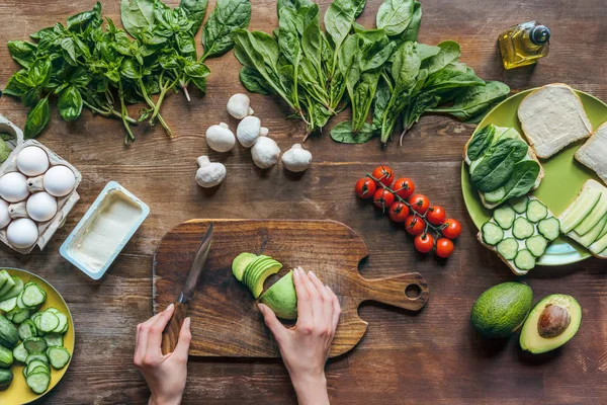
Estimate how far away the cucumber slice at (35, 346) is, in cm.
213.7
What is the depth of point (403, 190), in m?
2.168
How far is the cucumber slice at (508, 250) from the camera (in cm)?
215.8
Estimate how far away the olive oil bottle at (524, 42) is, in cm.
218.9
